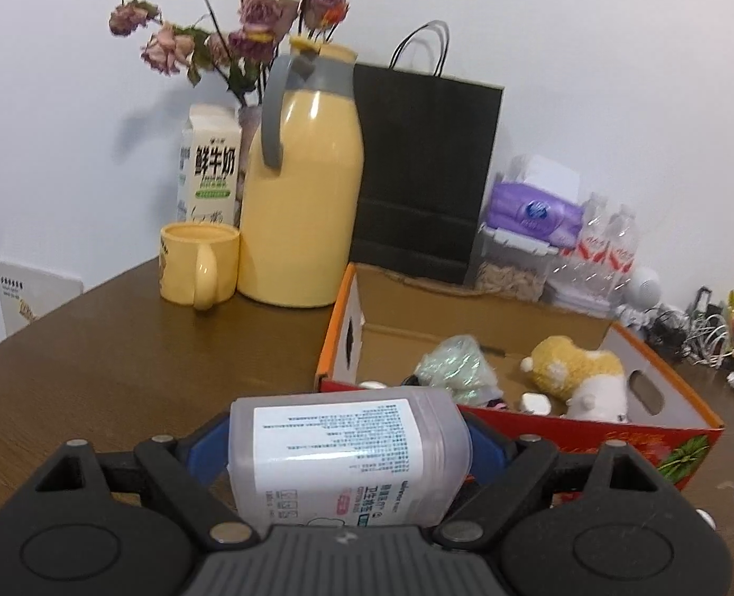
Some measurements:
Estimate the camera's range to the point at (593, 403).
The depth is 278 mm.
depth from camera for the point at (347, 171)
I'd estimate 434 mm.
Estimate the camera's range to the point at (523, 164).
The camera is 569 mm from the point at (523, 164).
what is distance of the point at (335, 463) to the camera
103 mm or so.
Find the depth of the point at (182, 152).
Roughly 499 mm from the viewpoint.
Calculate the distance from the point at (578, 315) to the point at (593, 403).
Roughly 168 mm in a straight line.
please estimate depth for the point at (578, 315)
The point at (578, 315) sits about 419 mm away.
